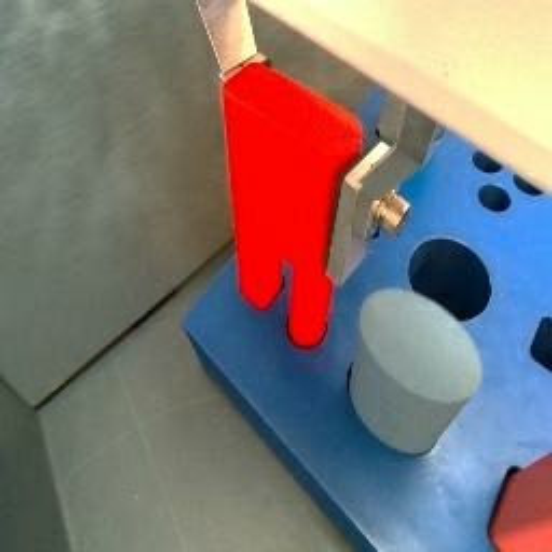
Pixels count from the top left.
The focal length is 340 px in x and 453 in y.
### Estimate how far from the lens the spot at pixel (214, 473) is. (Unit: inches)
8.0

### The spot at pixel (417, 490) and the spot at pixel (164, 384): how much farther off is the second one (inches)?
3.5

### As seen in the photo, which lies farther from the camera: the spot at pixel (257, 365) or the spot at pixel (57, 83)?
spot at pixel (57, 83)

### Tell which is farther away: the spot at pixel (447, 31) or the spot at pixel (488, 337).
spot at pixel (488, 337)

### dist the spot at pixel (214, 473) to the spot at pixel (257, 365) (inches)?
2.6

### How far would I have to move to get from the spot at pixel (447, 31) to the spot at pixel (488, 337) in a straight line (inches)?
5.7

